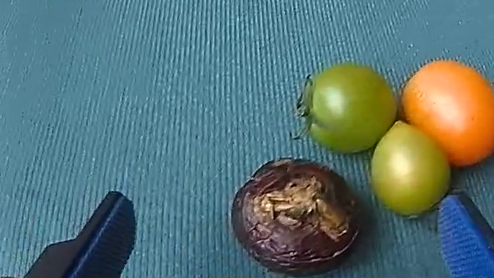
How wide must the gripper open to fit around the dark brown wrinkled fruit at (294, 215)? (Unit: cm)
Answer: Roughly 3.9cm.
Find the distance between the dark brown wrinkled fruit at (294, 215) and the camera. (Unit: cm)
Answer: Roughly 13.0cm.
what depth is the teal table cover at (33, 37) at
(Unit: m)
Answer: Roughly 0.198m.
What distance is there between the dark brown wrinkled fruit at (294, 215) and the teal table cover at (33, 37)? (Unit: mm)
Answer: Roughly 156mm.
